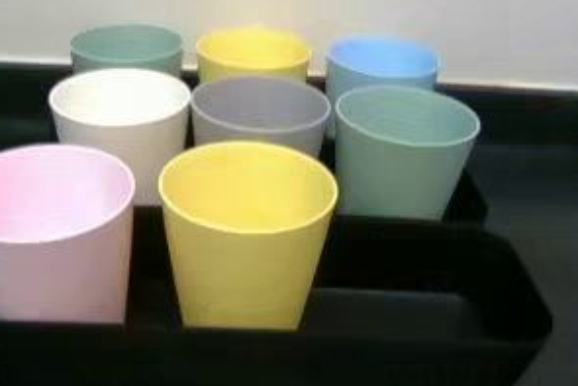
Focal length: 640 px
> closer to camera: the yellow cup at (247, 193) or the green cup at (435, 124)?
the yellow cup
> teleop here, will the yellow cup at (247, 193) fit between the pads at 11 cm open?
yes
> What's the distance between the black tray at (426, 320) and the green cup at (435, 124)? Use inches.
4.8 in
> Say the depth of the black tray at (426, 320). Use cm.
34.1 cm
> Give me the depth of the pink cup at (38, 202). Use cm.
30.0 cm
